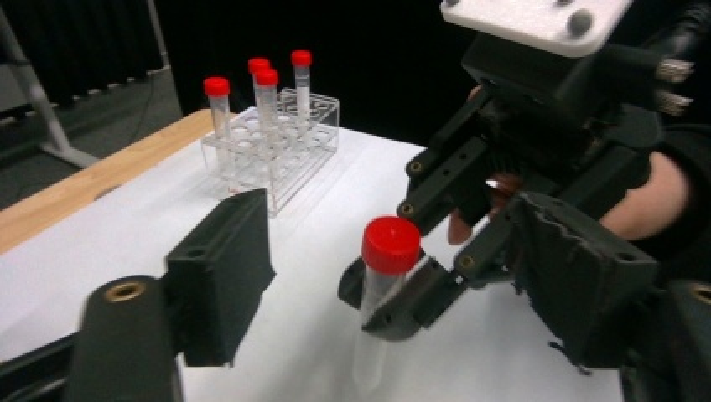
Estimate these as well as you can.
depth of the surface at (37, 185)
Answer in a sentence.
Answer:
The depth is 137.5 cm.
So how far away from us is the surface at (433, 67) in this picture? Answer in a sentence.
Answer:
It's 90.2 cm away.
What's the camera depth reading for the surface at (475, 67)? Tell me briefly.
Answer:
Looks like 14.1 cm.
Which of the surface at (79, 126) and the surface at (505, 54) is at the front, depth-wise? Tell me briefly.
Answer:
The surface at (505, 54).
